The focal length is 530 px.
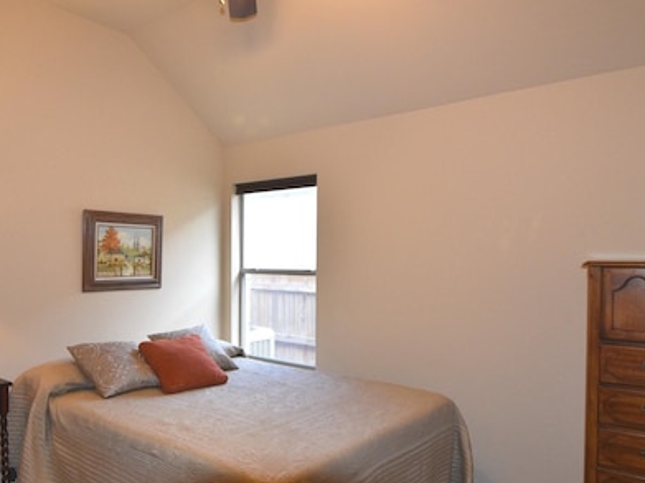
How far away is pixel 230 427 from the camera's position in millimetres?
2296

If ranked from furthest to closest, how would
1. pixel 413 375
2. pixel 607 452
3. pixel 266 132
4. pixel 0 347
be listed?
pixel 266 132 > pixel 413 375 > pixel 0 347 > pixel 607 452

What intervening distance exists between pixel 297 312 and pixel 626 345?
7.61ft

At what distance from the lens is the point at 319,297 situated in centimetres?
392

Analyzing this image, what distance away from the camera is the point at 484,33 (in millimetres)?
2957

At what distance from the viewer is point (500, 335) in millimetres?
3205

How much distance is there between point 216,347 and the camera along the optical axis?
11.5 feet

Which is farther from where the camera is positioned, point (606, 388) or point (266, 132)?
point (266, 132)

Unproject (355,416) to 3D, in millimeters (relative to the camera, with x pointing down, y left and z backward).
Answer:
(841, -151, -2534)

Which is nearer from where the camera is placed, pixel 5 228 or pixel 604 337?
pixel 604 337

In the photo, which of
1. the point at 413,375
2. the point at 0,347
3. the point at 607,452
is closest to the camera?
the point at 607,452

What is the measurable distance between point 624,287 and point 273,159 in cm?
259

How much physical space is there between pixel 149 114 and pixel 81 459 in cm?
250

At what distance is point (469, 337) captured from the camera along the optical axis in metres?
3.30

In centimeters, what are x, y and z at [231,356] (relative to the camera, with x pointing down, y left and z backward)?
(83, 66, -370)

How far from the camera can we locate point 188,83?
398cm

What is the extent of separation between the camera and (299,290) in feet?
13.7

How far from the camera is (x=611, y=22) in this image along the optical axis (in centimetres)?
273

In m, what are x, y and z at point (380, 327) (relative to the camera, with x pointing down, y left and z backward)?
(0.59, -0.38, -3.63)

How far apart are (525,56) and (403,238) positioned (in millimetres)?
1245

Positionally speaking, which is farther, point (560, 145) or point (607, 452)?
point (560, 145)

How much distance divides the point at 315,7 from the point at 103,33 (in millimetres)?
1542

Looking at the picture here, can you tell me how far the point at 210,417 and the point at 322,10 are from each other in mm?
2323
